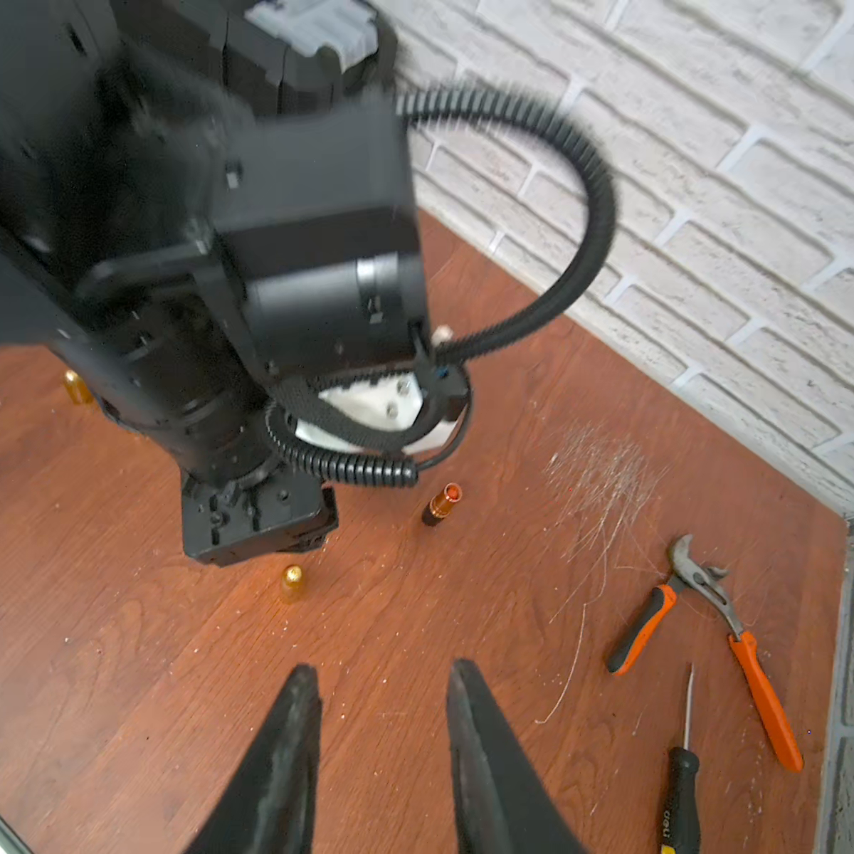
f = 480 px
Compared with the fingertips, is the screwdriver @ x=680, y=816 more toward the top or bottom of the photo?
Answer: bottom
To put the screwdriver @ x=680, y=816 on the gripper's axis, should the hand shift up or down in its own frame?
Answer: down
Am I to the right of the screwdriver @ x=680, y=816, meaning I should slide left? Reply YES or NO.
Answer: NO
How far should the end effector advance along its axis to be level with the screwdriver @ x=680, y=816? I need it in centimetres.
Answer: 15.3 centimetres
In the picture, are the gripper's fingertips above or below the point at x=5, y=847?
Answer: above
